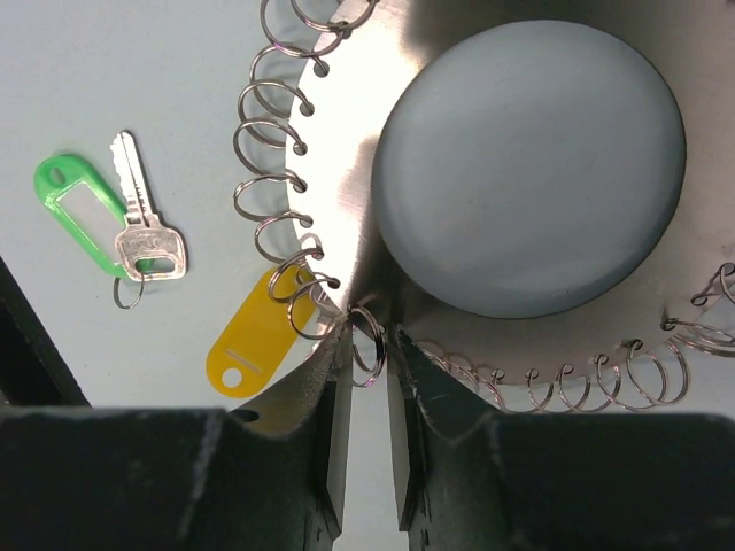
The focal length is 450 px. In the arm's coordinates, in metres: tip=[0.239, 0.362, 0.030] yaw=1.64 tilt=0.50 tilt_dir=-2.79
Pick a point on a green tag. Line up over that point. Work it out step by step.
Green tag: pixel (70, 188)
Going straight down, the gripper lands at: (371, 321)
Error right in the picture ≈ -0.109 m
Error up in the picture ≈ 0.043 m
Picture right, in the arm's axes = (cos(yaw), sin(yaw)) = (cos(1.64), sin(1.64)) = (-0.069, 0.998)
Picture up, in the arm's axes = (-sin(yaw), cos(yaw)) = (-0.998, -0.069)
Move = error right · picture right + error up · picture up = -0.109 · (-0.069, 0.998) + 0.043 · (-0.998, -0.069) = (-0.035, -0.112) m
Target = tip + move = (0.239, 0.362) + (-0.035, -0.112) = (0.204, 0.250) m
Distance to move = √((-0.035)² + (-0.112)²) = 0.117 m
Already lined up (within 0.02 m)? 0.117 ≥ 0.02, so no
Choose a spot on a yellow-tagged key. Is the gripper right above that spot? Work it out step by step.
Yellow-tagged key: pixel (258, 338)
Going straight down, the gripper lands at: (371, 321)
Error right in the picture ≈ -0.035 m
Error up in the picture ≈ -0.003 m
Picture right, in the arm's axes = (cos(yaw), sin(yaw)) = (cos(1.64), sin(1.64)) = (-0.069, 0.998)
Picture up, in the arm's axes = (-sin(yaw), cos(yaw)) = (-0.998, -0.069)
Move = error right · picture right + error up · picture up = -0.035 · (-0.069, 0.998) + (-0.003) · (-0.998, -0.069) = (0.005, -0.035) m
Target = tip + move = (0.239, 0.362) + (0.005, -0.035) = (0.244, 0.327) m
Distance to move = √(0.005² + (-0.035)²) = 0.035 m
Lined up (within 0.02 m)? 0.035 ≥ 0.02, so no
